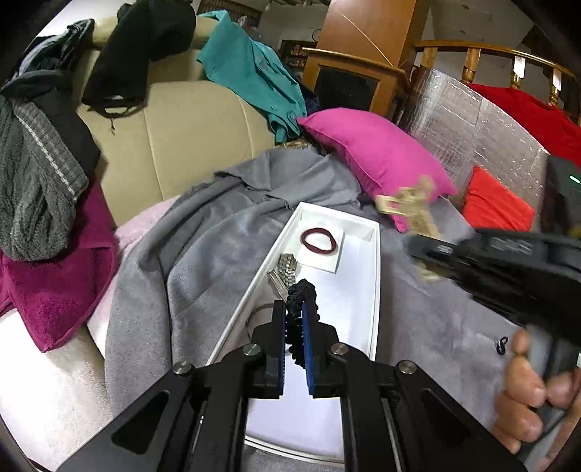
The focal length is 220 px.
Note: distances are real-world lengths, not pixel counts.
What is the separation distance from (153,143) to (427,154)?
2.152 ft

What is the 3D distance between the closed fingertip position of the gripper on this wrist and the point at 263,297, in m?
0.128

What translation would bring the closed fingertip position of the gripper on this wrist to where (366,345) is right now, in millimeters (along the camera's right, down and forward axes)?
(76, 60, 67)

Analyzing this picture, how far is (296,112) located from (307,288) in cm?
57.5

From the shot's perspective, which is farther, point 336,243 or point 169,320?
point 336,243

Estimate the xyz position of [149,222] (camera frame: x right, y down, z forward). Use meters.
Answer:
(-0.227, -0.043, 0.308)

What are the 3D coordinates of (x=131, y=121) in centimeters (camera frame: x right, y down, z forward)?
(-27.3, -22.0, 26.5)

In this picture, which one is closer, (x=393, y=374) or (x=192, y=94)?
(x=393, y=374)

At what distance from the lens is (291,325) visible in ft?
0.379

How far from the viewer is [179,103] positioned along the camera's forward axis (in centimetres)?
33.8

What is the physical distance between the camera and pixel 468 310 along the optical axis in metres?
0.327

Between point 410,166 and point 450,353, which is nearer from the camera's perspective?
point 450,353

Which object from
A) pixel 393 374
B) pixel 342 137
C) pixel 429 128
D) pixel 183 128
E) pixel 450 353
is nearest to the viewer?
pixel 393 374

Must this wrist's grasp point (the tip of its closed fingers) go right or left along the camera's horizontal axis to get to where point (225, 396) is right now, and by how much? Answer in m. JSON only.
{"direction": "left", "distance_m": 0.018}

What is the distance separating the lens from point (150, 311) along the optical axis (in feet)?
0.641

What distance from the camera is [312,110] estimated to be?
665mm

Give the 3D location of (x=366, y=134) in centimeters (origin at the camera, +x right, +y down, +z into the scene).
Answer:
(17.8, -26.6, 44.9)

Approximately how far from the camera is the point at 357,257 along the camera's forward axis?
33.9cm

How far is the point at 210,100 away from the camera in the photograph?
0.394 m

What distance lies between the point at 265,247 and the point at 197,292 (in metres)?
0.132

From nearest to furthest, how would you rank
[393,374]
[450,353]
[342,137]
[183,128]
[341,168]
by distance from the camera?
[393,374], [450,353], [183,128], [342,137], [341,168]

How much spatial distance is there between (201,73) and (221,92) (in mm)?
94

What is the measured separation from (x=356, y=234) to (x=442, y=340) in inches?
8.98

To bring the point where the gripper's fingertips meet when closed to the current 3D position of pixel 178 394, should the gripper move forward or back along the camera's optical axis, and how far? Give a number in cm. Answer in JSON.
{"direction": "back", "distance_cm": 8.0}

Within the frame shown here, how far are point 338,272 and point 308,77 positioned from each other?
928mm

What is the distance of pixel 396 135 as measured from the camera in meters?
0.460

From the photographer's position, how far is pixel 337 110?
1.612 ft
